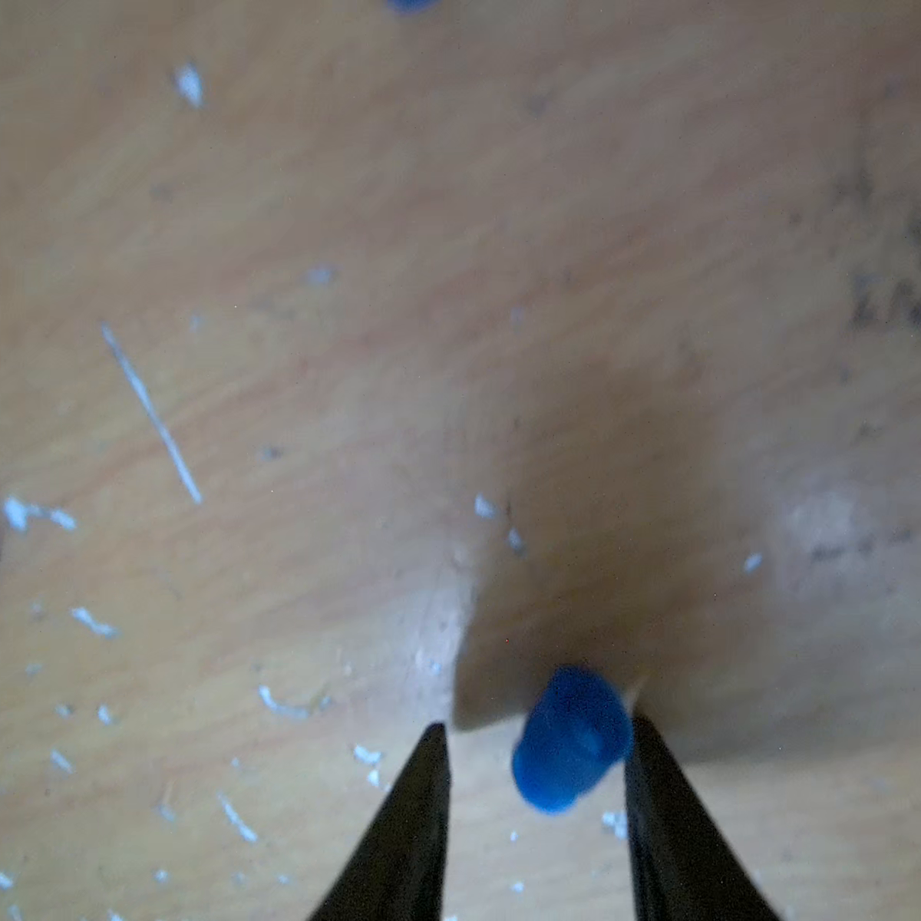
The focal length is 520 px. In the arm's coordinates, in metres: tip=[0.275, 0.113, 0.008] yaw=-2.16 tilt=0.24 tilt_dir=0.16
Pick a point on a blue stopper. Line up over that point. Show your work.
Blue stopper: at (568, 738)
Spot straight below the gripper: (528, 750)
Error right in the picture ≈ 0.008 m
Error up in the picture ≈ 0.016 m
Picture right, in the arm's axes = (cos(yaw), sin(yaw)) = (cos(-2.16), sin(-2.16)) = (-0.556, -0.831)
Picture up, in the arm's axes = (-sin(yaw), cos(yaw)) = (0.831, -0.556)
Move = error right × picture right + error up × picture up = 0.008 × (-0.556, -0.831) + 0.016 × (0.831, -0.556) = (0.009, -0.016) m
Target = tip + move = (0.275, 0.113) + (0.009, -0.016) = (0.284, 0.097) m
Distance to move = √(0.009² + (-0.016)²) = 0.018 m
Lined up before moving (within 0.02 m)? 0.018 < 0.02, so yes
